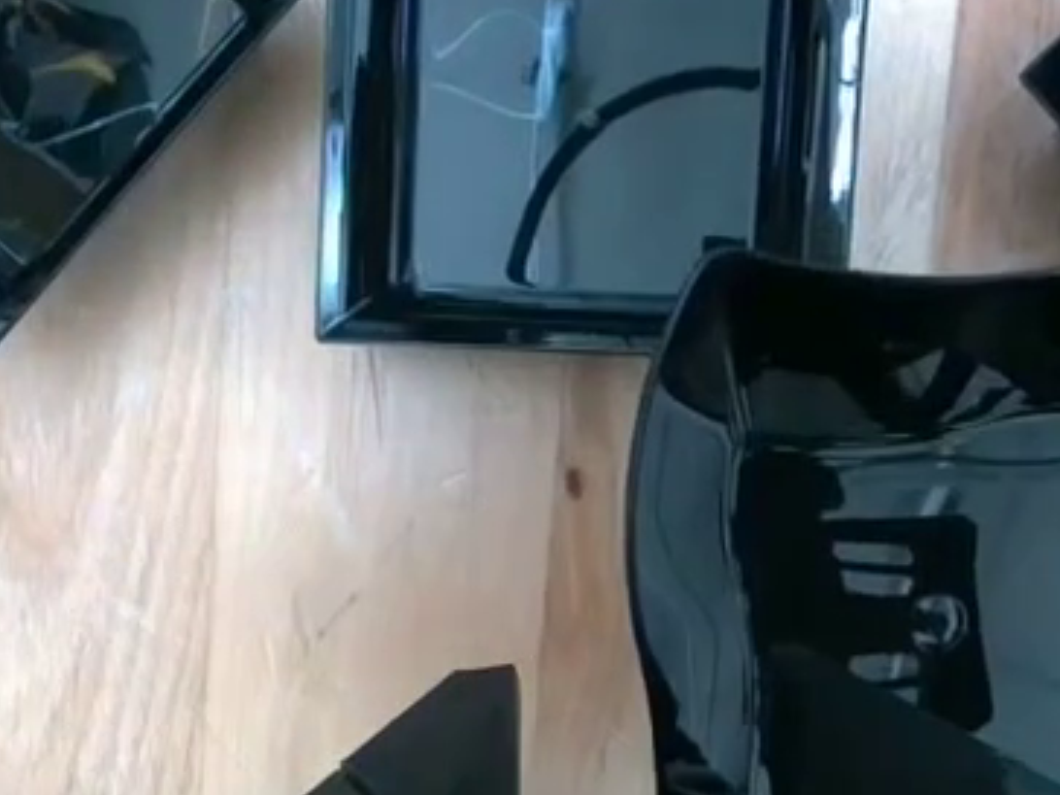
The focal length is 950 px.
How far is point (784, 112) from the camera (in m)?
0.118
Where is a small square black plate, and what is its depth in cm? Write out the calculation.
Position in the image: (589, 126)
Opposite edges: (324, 165), (851, 165)
Size in the image = 851 - 324 = 527 px
Actual size: about 6.7 cm
Depth = focal length * actual size / size in the image = 950 * 6.7 / 527 = 12.1 cm
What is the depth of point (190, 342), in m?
0.131
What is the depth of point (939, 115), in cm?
12.8
